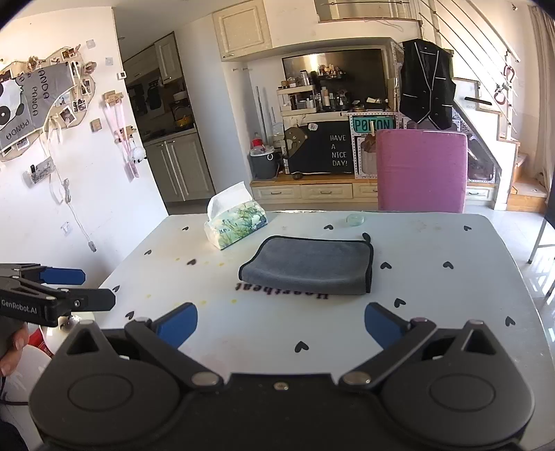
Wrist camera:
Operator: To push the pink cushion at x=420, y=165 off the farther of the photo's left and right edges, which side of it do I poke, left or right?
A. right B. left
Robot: A.
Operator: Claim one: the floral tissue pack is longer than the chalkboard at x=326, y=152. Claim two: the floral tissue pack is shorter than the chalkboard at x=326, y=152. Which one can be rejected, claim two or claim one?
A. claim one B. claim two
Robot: A.
